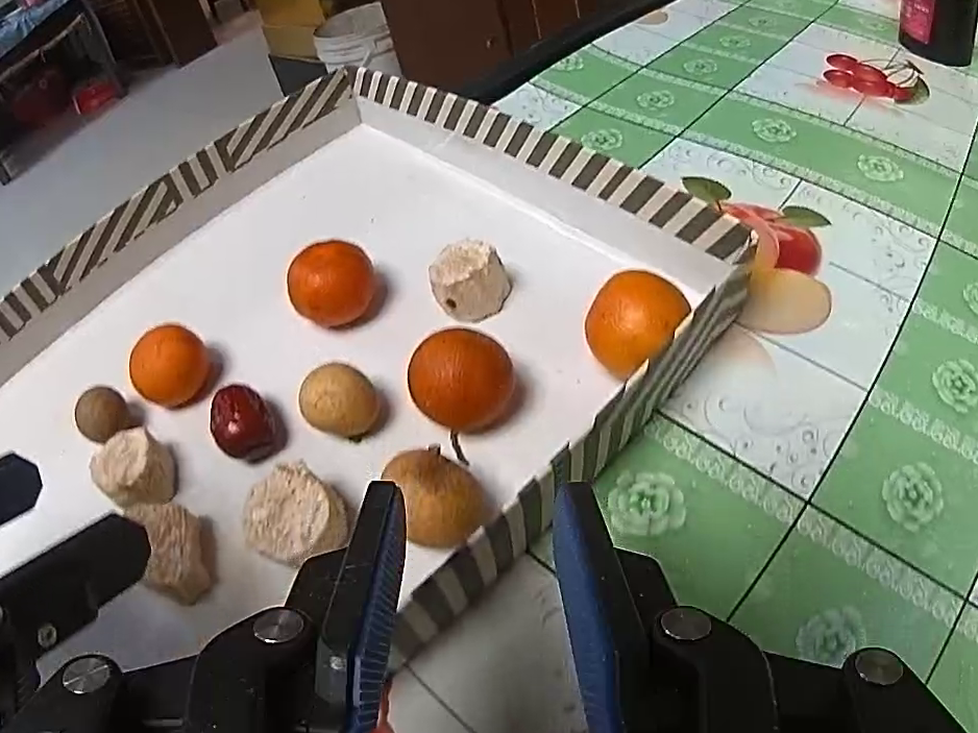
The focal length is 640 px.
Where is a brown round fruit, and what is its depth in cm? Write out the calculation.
Pixel: (460, 379)
Edge pixels: (411, 356), (510, 400)
Size in pixels = sqrt((510 - 411)^2 + (400 - 356)^2) = 108 px
Real size ≈ 3.1 cm
Depth = focal length * real size / size in pixels = 640 * 3.1 / 108 = 18.4 cm
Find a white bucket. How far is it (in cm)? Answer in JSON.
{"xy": [356, 40], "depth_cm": 169.1}
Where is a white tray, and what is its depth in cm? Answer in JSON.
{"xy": [390, 166], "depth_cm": 29.4}
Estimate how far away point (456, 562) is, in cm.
13.6
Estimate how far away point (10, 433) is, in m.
0.226
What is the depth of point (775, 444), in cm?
17.5
